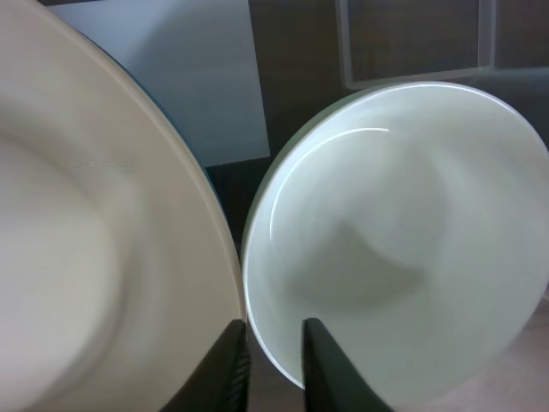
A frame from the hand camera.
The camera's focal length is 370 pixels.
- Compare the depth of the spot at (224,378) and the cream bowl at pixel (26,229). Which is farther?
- The cream bowl at pixel (26,229).
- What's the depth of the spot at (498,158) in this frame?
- 13.6 cm.
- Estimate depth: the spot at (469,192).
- 15.1 cm.
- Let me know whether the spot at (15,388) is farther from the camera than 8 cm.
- Yes.
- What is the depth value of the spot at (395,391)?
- 14.1 cm.
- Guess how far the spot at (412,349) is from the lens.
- 15.3 cm.
